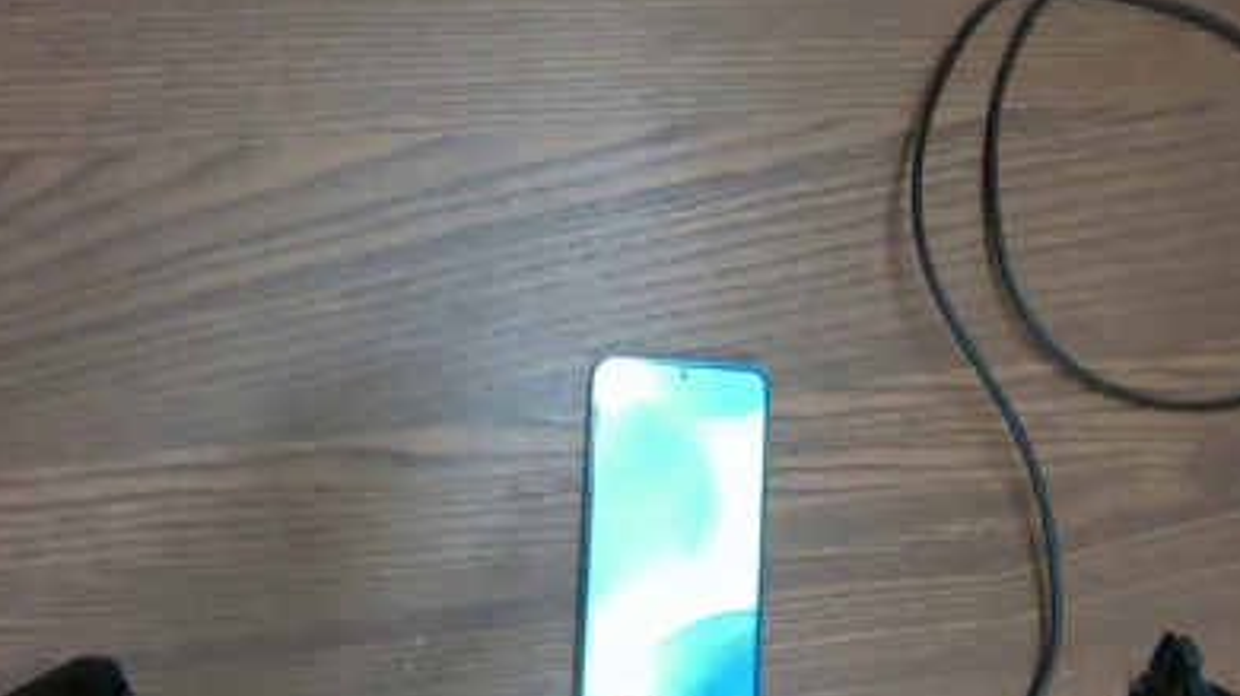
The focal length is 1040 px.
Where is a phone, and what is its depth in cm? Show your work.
Location: (678, 411)
Opposite edges: (585, 551), (760, 558)
Size in the image = sqrt((760 - 585)**2 + (558 - 551)**2) = 175 px
True size ~ 7.4 cm
Distance = focal length * true size / size in the image = 1040 * 7.4 / 175 = 44.0 cm
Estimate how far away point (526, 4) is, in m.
0.442
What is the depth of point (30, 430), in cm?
38.8
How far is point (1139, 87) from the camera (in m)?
0.502
